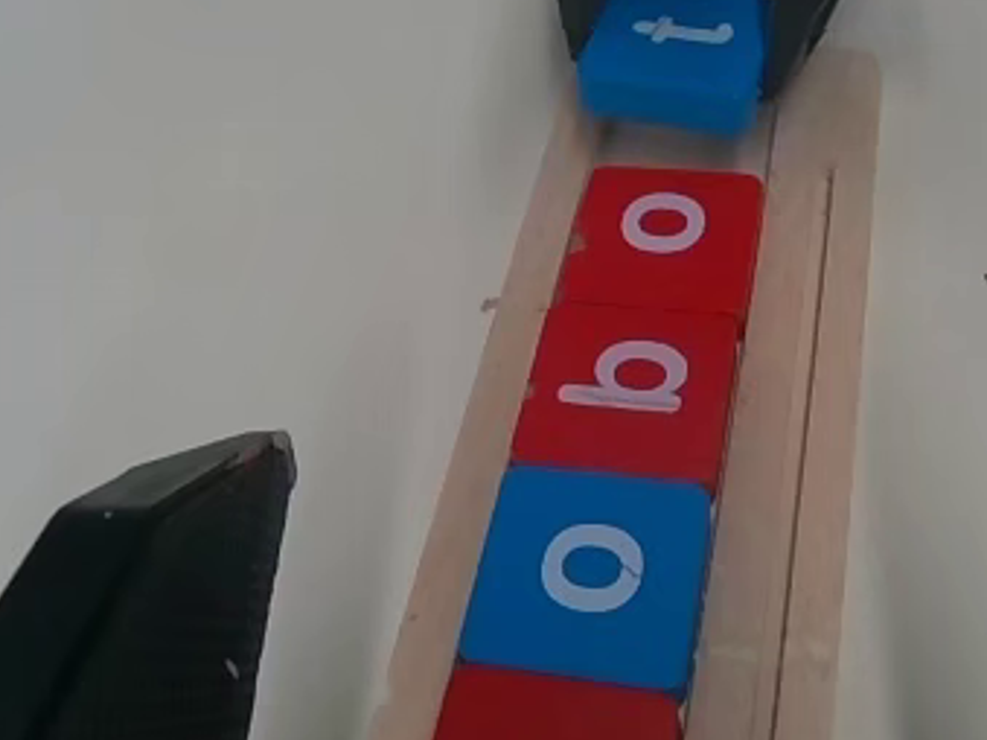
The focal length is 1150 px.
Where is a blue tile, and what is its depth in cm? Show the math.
Position in the image: (589, 572)
Edge pixels: (482, 558), (701, 592)
Apparent size = sqrt((701 - 482)**2 + (592 - 558)**2) = 222 px
Physical size ~ 2.8 cm
Depth = focal length * physical size / apparent size = 1150 * 2.8 / 222 = 14.5 cm
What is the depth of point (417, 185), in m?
0.21
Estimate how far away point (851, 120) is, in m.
0.20
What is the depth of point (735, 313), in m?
0.17
